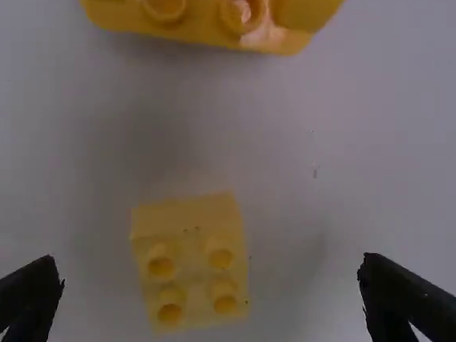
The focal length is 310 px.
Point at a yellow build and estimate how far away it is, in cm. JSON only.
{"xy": [219, 16], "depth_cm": 7.0}
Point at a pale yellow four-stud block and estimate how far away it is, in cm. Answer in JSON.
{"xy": [191, 265], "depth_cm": 8.8}
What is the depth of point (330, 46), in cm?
9.3
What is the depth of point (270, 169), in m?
0.10
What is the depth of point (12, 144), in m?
0.09
